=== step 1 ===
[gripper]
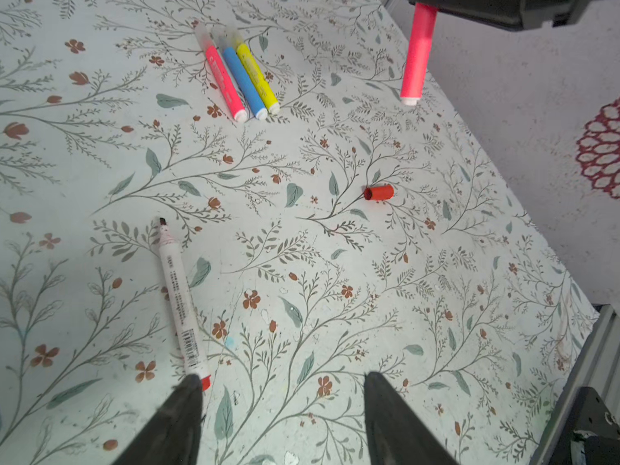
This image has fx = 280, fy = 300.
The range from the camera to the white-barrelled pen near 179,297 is 8.1 inches.
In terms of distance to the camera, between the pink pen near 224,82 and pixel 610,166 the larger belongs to pixel 610,166.
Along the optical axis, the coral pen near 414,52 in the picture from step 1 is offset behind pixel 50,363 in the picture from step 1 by 1.7 inches.
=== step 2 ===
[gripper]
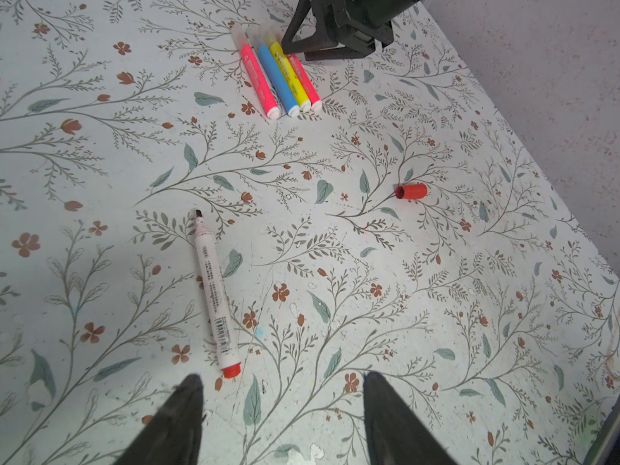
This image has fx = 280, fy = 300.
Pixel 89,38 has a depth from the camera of 10.5 inches.
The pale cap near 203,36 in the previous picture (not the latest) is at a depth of 12.9 inches.
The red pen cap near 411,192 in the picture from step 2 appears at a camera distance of 14.0 inches.
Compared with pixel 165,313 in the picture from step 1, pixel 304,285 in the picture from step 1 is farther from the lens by 2.6 inches.
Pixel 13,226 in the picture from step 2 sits 7.4 inches from the camera.
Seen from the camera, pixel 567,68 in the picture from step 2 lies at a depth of 20.1 inches.
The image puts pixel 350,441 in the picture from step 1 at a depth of 9.5 inches.
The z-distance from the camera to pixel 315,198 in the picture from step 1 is 12.8 inches.
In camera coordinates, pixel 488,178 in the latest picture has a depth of 18.0 inches.
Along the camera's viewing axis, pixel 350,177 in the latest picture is 13.4 inches out.
